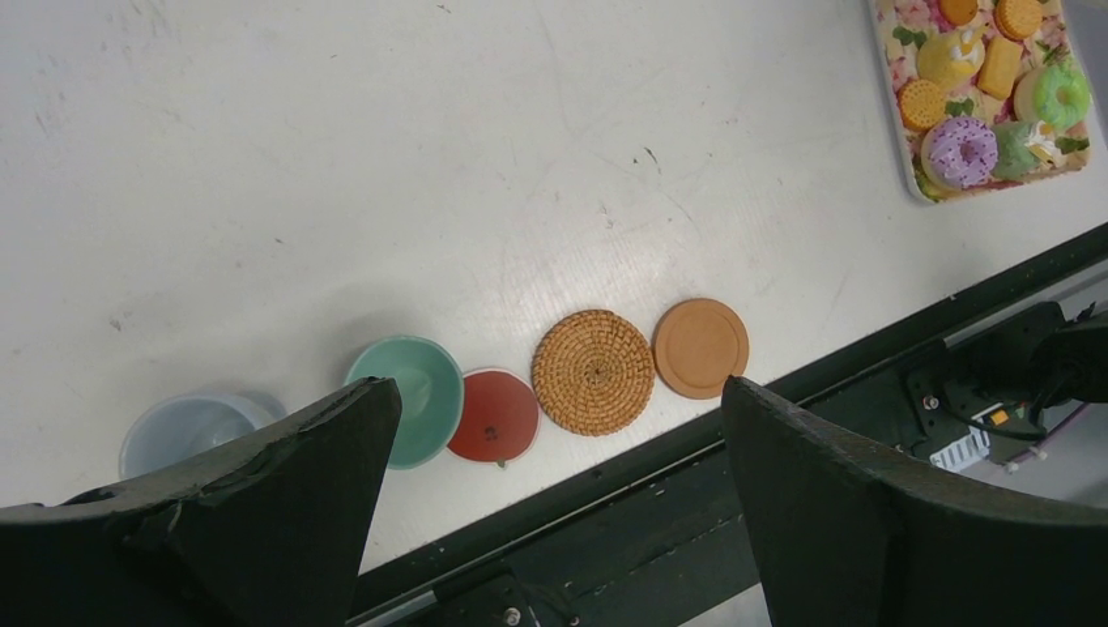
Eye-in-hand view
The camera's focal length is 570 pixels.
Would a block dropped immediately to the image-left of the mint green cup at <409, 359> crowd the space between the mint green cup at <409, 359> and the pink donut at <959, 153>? No.
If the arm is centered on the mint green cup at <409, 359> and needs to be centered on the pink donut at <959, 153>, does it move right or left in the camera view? Right.
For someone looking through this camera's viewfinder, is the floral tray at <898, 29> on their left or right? Right.
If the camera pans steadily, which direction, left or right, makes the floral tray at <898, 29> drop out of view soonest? Left.
